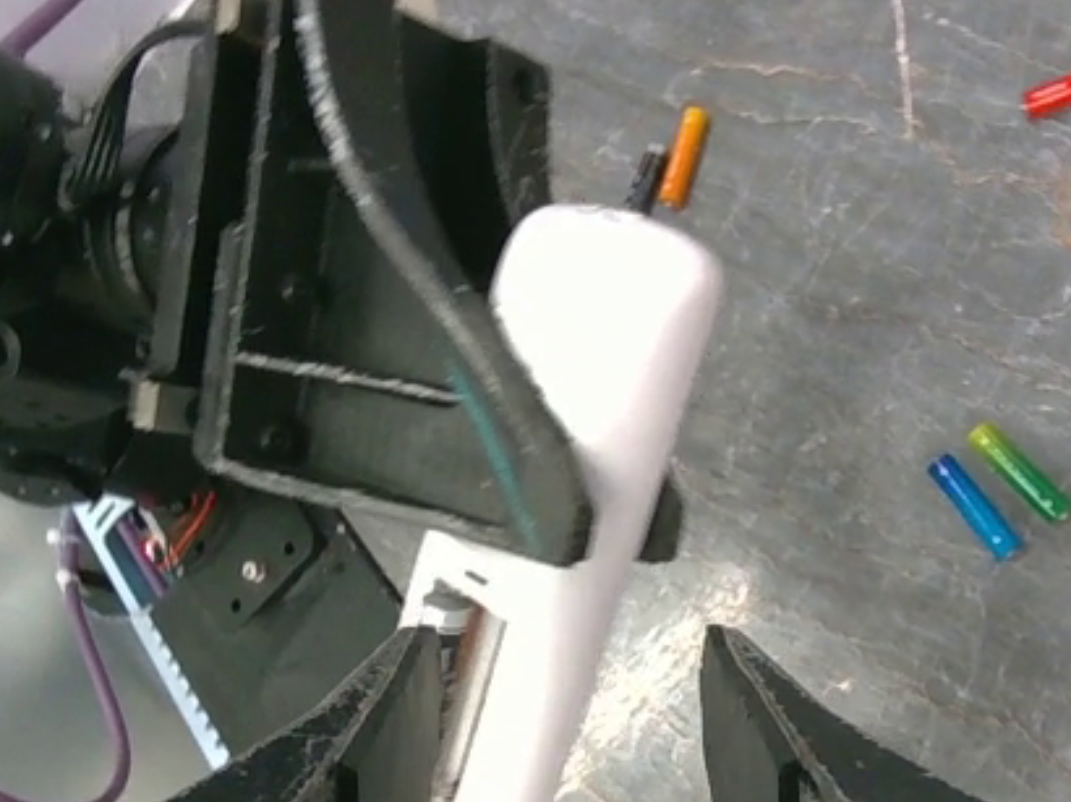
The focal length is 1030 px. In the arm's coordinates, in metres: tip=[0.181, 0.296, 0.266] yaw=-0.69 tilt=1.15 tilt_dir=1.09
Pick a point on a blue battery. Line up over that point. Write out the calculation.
Blue battery: at (978, 508)
Spot straight below the gripper: (861, 707)
Gap right in the picture ≈ 0.048 m
Gap up in the picture ≈ 0.068 m
Picture right, in the arm's axes = (cos(yaw), sin(yaw)) = (cos(-0.69), sin(-0.69)) = (0.771, -0.637)
Picture up, in the arm's axes = (-sin(yaw), cos(yaw)) = (0.637, 0.771)
Move = gap right × picture right + gap up × picture up = 0.048 × (0.771, -0.637) + 0.068 × (0.637, 0.771) = (0.080, 0.022) m
Goal = tip + move = (0.181, 0.296) + (0.080, 0.022) = (0.261, 0.318) m
Length of the move = √(0.080² + 0.022²) = 0.083 m
Lined up before the move (within 0.02 m)? 0.083 ≥ 0.02, so no
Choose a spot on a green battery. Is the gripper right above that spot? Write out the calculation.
Green battery: at (1007, 455)
Spot straight below the gripper: (861, 707)
Gap right in the picture ≈ 0.059 m
Gap up in the picture ≈ 0.085 m
Picture right, in the arm's axes = (cos(yaw), sin(yaw)) = (cos(-0.69), sin(-0.69)) = (0.771, -0.637)
Picture up, in the arm's axes = (-sin(yaw), cos(yaw)) = (0.637, 0.771)
Move = gap right × picture right + gap up × picture up = 0.059 × (0.771, -0.637) + 0.085 × (0.637, 0.771) = (0.100, 0.028) m
Goal = tip + move = (0.181, 0.296) + (0.100, 0.028) = (0.281, 0.324) m
Length of the move = √(0.100² + 0.028²) = 0.104 m
Lined up (within 0.02 m)? 0.104 ≥ 0.02, so no
